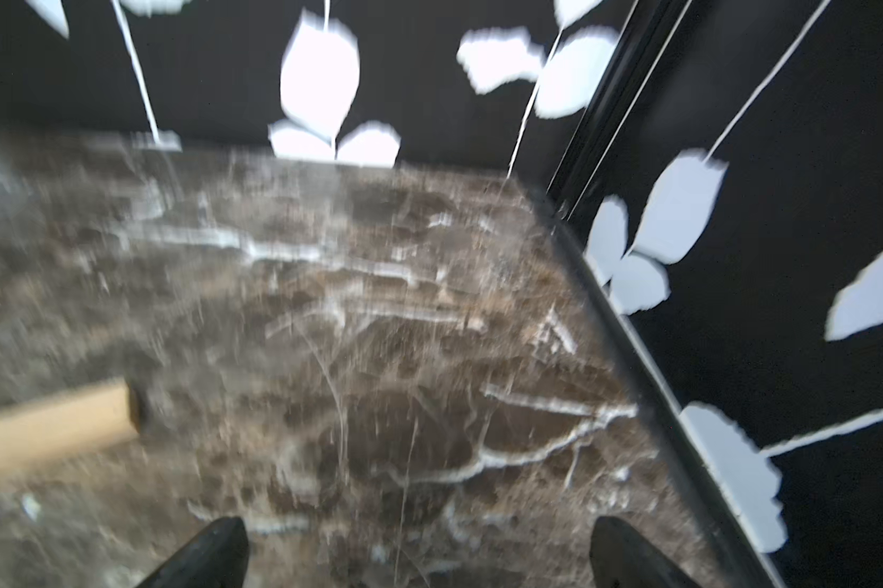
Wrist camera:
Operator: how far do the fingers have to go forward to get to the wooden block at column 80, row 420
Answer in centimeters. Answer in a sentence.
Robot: Moving straight along its axis, the tool tip reaches the level of the wooden block at column 80, row 420 after 8.0 cm.
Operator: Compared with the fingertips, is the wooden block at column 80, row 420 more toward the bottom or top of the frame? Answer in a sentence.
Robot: The wooden block at column 80, row 420 is nearer the top of the frame than the fingertips.
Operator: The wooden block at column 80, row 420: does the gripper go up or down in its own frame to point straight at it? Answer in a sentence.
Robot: For pointing at the wooden block at column 80, row 420, the required vertical shift in the tool frame is down.
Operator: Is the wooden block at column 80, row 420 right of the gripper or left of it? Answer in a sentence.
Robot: To grasp the wooden block at column 80, row 420, the jaws have to slide left.
